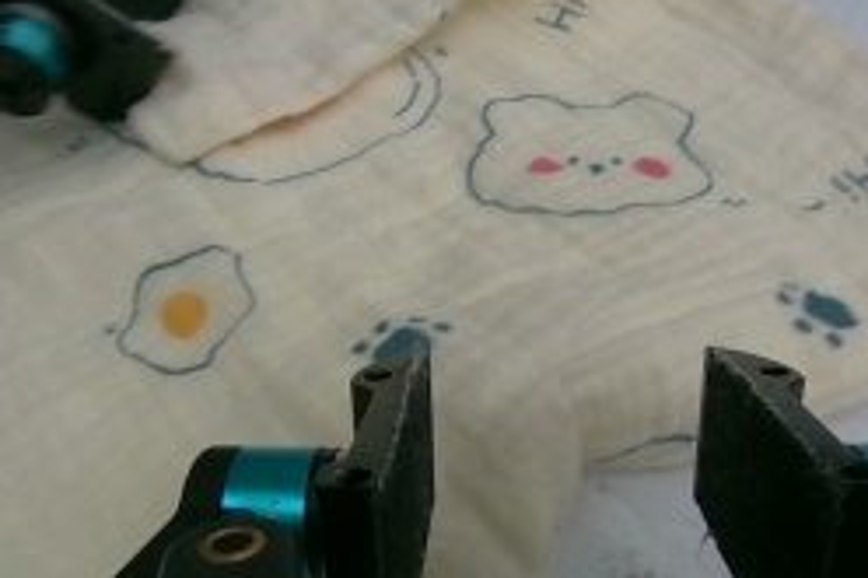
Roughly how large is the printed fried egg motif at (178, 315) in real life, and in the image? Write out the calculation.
Physical size ≈ 3.0 cm
Opposite edges: (143, 363), (227, 250)
Apparent size = √((227 − 143)² + (363 − 250)²) = 141 px
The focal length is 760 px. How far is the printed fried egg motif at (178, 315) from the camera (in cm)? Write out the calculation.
Distance from the camera = focal length × physical size ÷ apparent size = 760 × 3.0 ÷ 141 = 16.2 cm
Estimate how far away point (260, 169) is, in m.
0.17
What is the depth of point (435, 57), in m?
0.19
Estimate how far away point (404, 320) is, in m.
0.15
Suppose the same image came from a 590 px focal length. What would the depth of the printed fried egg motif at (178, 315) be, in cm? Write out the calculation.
Distance from the camera = focal length × physical size ÷ apparent size = 590 × 3.0 ÷ 141 = 12.6 cm
